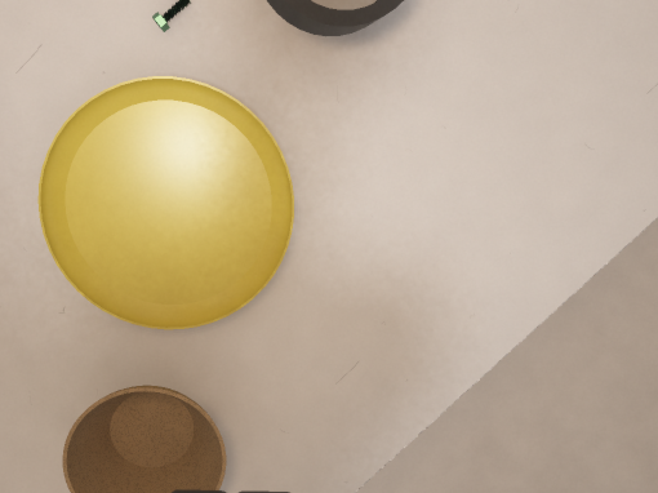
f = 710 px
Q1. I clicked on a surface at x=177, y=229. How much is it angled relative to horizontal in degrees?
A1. 0 degrees.

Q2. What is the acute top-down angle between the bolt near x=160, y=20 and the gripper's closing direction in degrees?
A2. 40 degrees.

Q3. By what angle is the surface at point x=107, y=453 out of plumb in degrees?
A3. 26 degrees.

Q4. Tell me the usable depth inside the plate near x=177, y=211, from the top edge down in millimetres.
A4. 12 millimetres.

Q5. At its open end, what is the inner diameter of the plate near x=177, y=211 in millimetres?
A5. 148 millimetres.

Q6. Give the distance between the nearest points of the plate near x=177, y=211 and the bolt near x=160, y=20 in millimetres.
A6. 27 millimetres.

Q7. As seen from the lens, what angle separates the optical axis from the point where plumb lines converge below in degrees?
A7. 13 degrees.

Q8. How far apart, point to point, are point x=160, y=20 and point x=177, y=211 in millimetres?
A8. 109 millimetres.

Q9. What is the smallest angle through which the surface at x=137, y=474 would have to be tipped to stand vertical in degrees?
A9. 26 degrees.

